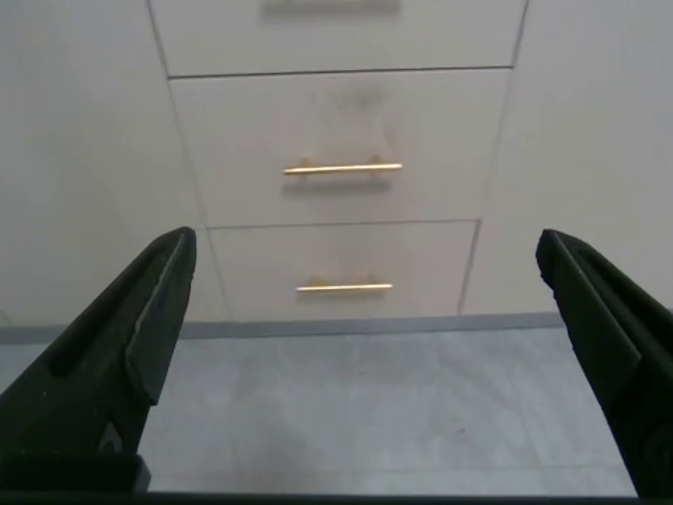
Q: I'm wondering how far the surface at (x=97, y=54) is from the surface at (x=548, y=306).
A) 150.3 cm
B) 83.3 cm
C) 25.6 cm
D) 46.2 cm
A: B) 83.3 cm
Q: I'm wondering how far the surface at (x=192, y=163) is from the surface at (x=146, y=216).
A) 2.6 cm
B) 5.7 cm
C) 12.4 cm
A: C) 12.4 cm
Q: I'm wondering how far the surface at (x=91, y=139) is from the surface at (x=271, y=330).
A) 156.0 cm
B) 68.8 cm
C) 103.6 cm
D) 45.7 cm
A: D) 45.7 cm
